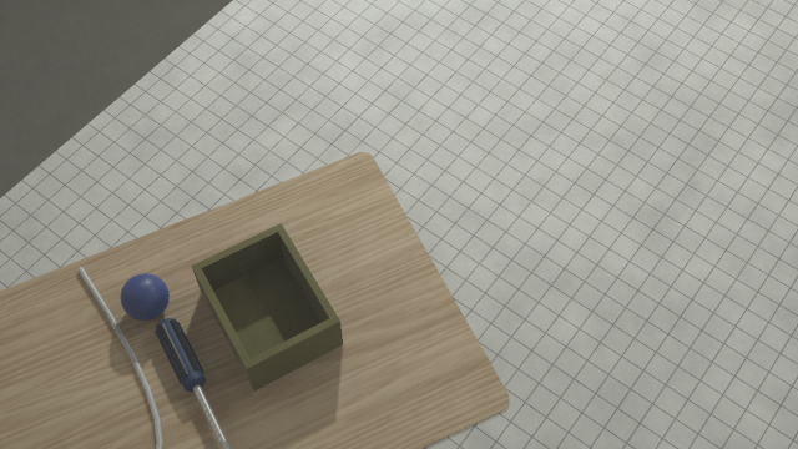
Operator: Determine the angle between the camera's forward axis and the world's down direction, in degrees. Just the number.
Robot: 32
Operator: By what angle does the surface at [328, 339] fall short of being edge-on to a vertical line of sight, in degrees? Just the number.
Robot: 0
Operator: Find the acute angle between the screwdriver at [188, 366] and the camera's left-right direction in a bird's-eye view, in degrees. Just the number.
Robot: 60
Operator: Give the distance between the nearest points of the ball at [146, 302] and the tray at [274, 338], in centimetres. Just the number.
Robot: 3
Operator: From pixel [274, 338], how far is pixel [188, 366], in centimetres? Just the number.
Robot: 8
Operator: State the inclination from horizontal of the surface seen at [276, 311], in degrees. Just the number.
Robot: 0
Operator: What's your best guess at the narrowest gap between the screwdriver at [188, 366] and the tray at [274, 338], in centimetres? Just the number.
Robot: 3
